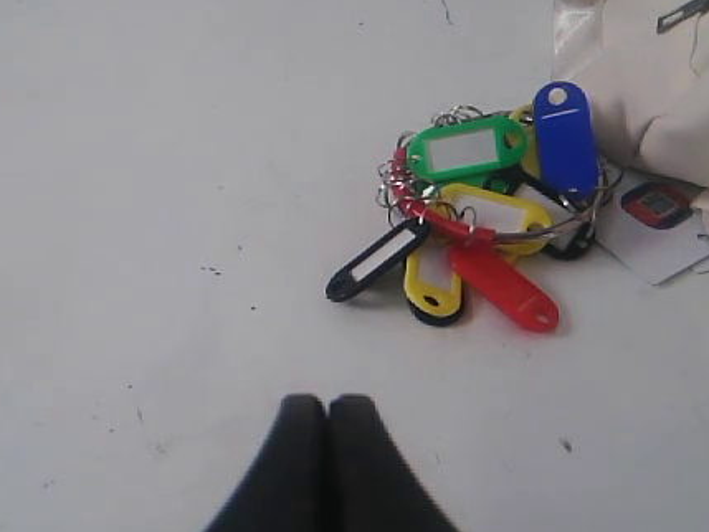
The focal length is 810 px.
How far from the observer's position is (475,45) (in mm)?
436

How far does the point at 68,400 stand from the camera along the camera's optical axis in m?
0.284

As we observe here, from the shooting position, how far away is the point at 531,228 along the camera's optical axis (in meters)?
0.318

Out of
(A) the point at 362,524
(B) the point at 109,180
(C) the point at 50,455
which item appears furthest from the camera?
(B) the point at 109,180

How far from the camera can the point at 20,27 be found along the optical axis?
0.467 m

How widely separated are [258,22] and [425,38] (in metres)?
0.097

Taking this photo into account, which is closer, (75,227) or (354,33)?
(75,227)

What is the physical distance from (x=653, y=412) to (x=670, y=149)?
0.331ft

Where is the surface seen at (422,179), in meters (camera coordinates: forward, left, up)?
(0.333, -0.028, 0.036)

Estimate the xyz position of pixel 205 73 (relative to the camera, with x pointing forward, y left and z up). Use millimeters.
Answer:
(427, 79, 103)

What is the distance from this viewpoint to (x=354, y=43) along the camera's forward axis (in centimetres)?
44.2

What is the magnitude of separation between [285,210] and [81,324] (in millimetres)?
98

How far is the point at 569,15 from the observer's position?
38.9 centimetres

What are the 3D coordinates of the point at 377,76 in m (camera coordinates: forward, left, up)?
(0.419, -0.012, 0.098)

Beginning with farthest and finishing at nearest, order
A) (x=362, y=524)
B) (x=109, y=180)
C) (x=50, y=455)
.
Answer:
(x=109, y=180), (x=50, y=455), (x=362, y=524)

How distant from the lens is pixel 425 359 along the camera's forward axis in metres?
0.295

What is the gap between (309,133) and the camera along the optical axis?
388mm

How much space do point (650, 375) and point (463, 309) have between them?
6.7 centimetres

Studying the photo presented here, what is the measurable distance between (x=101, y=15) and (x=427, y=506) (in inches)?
17.78

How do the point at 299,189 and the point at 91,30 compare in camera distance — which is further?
the point at 91,30

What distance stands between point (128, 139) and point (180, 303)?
115mm

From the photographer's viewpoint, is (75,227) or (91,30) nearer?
(75,227)

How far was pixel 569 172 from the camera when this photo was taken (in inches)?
12.67
